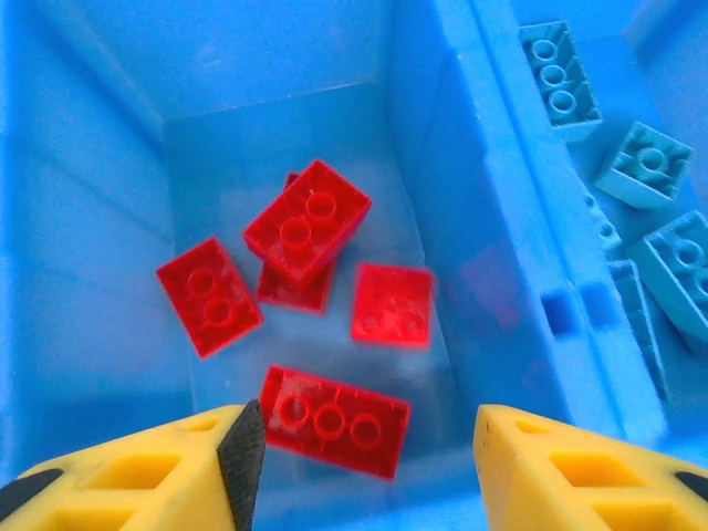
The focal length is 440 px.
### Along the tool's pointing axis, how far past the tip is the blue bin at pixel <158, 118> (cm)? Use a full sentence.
The approach depth from the fingertips to the blue bin at pixel <158, 118> is about 17.3 centimetres.

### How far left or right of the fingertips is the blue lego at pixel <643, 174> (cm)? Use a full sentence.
The off-center distance of the blue lego at pixel <643, 174> from the gripper centerline is 13.7 centimetres to the right.

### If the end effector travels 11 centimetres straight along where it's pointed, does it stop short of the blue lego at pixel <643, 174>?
yes

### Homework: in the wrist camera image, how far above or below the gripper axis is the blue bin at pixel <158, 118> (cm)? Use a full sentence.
In the wrist camera image, the vertical offset of the blue bin at pixel <158, 118> from the gripper's pointing line is 4.3 centimetres up.

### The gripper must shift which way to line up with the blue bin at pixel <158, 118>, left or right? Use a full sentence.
The blue bin at pixel <158, 118> is positioned to the gripper's left.

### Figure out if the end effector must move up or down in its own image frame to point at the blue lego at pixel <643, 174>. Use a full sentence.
To aim directly at the blue lego at pixel <643, 174>, the end effector must shift, in its own camera frame, up.

